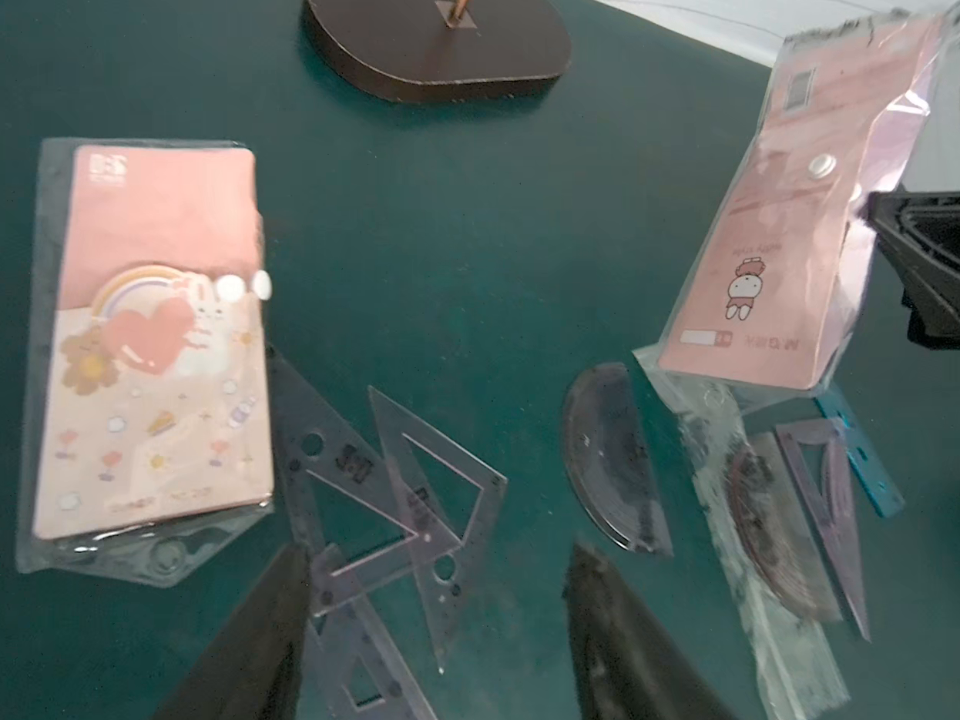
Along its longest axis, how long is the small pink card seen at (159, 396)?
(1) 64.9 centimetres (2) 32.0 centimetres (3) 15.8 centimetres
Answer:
(3) 15.8 centimetres
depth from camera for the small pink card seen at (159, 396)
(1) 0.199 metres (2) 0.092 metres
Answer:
(1) 0.199 metres
